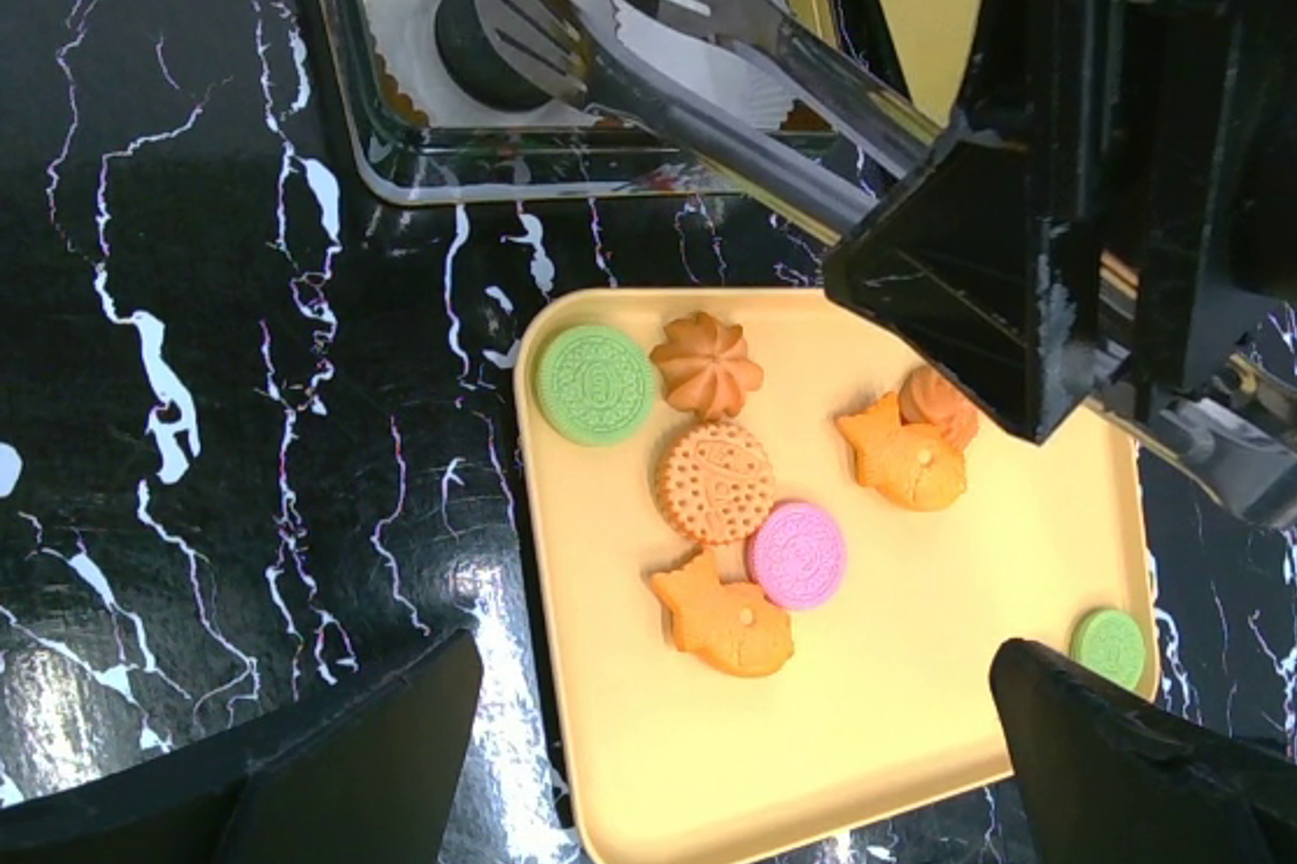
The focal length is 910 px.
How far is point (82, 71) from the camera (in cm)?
26.9
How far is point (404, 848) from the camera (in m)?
0.117
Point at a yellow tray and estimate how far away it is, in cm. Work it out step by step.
Position in the image: (706, 774)
Edge pixels: (807, 292), (877, 819)
Size in pixels = sqrt((877 - 807)**2 + (819 - 292)**2) = 532 px
Physical size ~ 22.2 cm
Depth = focal length * physical size / size in pixels = 910 * 22.2 / 532 = 38.0 cm
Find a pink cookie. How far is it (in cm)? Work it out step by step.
Position in the image: (799, 553)
Edge pixels: (765, 522), (835, 591)
Size in pixels = sqrt((835 - 765)**2 + (591 - 522)**2) = 98 px
Physical size ~ 4.2 cm
Depth = focal length * physical size / size in pixels = 910 * 4.2 / 98 = 39.0 cm
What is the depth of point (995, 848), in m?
0.424
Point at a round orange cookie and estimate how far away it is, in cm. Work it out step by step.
Position in the image: (716, 483)
Edge pixels: (674, 528), (758, 444)
Size in pixels = sqrt((758 - 674)**2 + (528 - 444)**2) = 119 px
Physical size ~ 4.8 cm
Depth = focal length * physical size / size in pixels = 910 * 4.8 / 119 = 36.7 cm
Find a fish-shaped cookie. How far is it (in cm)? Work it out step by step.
Position in the image: (727, 625)
Edge pixels: (657, 573), (784, 664)
Size in pixels = sqrt((784 - 657)**2 + (664 - 573)**2) = 156 px
Physical size ~ 6.1 cm
Depth = focal length * physical size / size in pixels = 910 * 6.1 / 156 = 35.6 cm
